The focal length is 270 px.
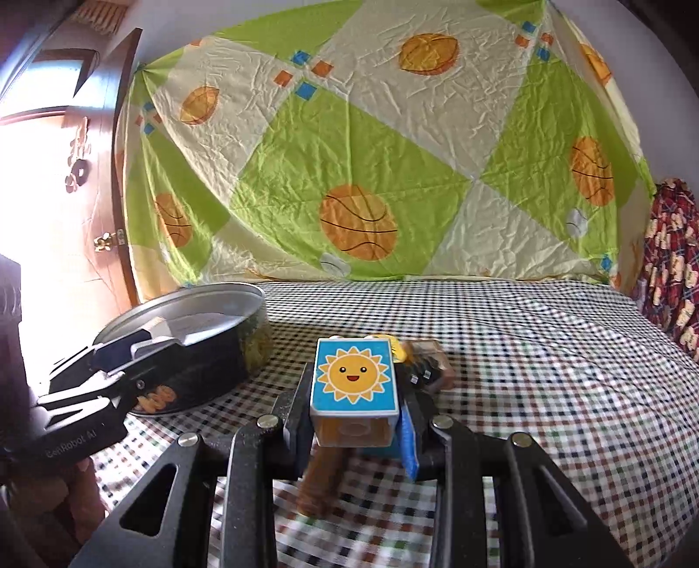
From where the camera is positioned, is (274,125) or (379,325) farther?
(274,125)

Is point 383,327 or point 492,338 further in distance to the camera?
point 383,327

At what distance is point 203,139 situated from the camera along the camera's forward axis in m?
0.502

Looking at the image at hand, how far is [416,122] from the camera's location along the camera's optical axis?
42.4cm

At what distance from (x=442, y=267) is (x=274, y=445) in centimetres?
51.7

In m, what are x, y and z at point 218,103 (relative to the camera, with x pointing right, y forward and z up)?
(-0.329, 0.464, 0.485)

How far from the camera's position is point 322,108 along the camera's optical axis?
1.456ft

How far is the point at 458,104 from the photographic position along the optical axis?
39.3cm

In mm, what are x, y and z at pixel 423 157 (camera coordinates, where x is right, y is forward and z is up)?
(135, 449, 273)

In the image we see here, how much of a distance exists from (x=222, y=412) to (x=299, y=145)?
500 millimetres

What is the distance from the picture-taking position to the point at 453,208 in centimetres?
47.4

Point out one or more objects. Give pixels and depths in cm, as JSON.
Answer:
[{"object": "blue card", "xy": [355, 377], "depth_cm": 9.8}]

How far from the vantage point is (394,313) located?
1.371ft

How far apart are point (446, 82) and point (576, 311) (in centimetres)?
49.4

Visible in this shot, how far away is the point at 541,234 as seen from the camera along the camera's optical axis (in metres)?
0.443

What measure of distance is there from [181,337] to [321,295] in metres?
0.277

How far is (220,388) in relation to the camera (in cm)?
23.8

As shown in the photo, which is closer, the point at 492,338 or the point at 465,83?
the point at 492,338
